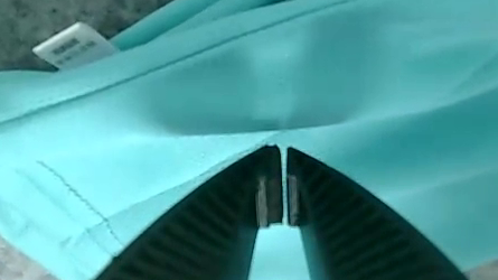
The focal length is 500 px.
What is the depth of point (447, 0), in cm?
11.7
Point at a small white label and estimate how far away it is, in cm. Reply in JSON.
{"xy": [74, 46], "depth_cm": 12.6}
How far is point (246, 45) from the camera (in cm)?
12.0
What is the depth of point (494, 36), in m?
0.126
